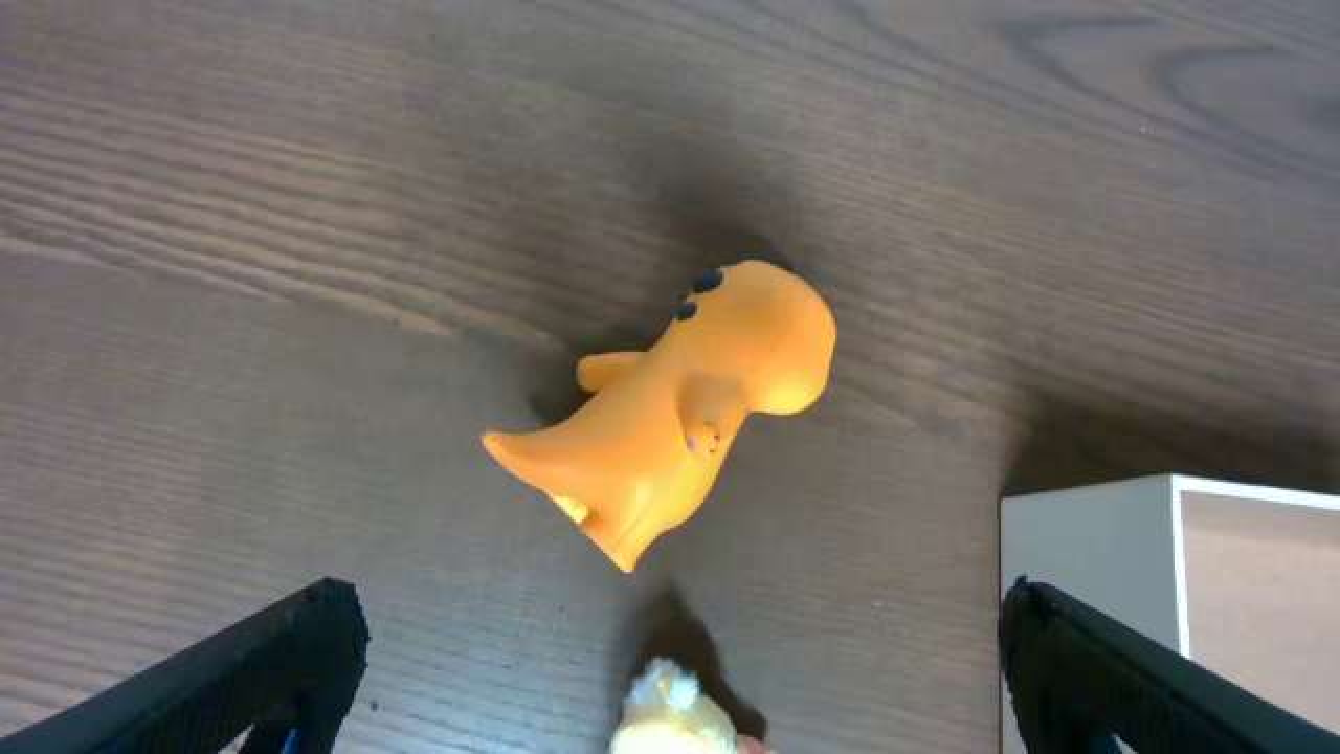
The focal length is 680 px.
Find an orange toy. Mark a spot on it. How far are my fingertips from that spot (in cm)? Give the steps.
Where the fingertips would meet: pixel (668, 618), depth ≈ 9.5 cm
Orange toy: pixel (624, 461), depth ≈ 24.4 cm
Forward = object depth - fingertip depth = 24.4 - 9.5 = 14.9 cm
Right of the fingertips ≈ -1.7 cm
Down from the fingertips ≈ -0.4 cm
Total distance = √(forward² + right² + down²) = √(14.9² + (-1.7)² + (-0.4)²) = 15.0 cm
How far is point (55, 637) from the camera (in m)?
0.26
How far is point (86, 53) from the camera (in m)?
0.32
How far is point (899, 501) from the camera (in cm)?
31.5
